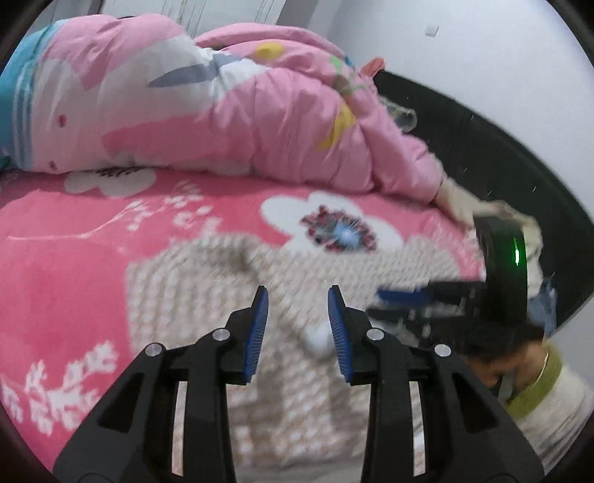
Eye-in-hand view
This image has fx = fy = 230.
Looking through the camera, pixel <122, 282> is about 17.4 centimeters away.
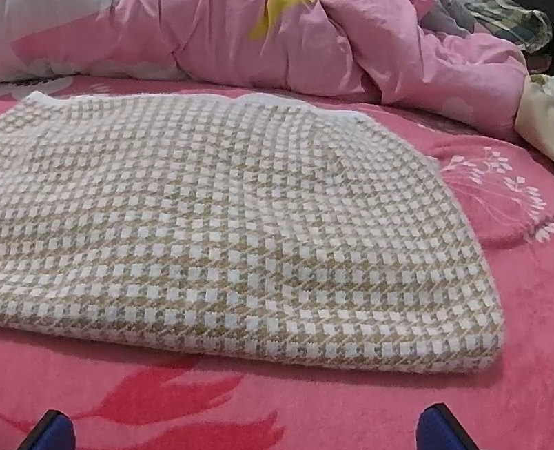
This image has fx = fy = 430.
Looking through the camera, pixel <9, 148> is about 33.2 centimeters away.
